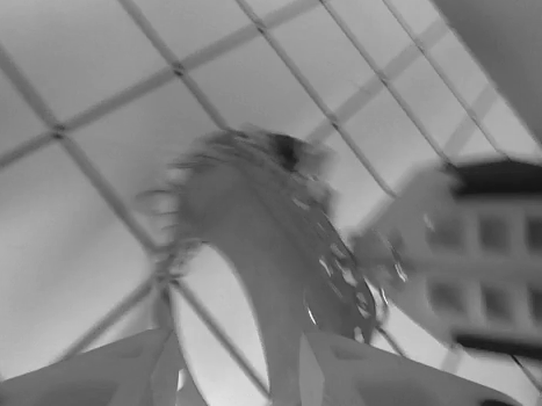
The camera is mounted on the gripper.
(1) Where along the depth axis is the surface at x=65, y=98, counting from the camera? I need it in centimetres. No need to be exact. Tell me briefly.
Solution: Roughly 26 centimeters from the viewpoint.
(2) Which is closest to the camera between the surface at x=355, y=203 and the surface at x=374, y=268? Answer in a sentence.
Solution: The surface at x=374, y=268 is closest.
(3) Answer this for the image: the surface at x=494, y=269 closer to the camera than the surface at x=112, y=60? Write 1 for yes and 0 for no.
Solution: 1
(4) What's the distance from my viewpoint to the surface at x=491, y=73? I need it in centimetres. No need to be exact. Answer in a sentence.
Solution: It's about 63 centimeters away.
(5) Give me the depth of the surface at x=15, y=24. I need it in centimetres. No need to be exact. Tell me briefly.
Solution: About 26 centimeters.
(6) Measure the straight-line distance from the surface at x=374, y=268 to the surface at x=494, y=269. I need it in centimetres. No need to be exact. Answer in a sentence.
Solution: That's roughly 3 centimeters.
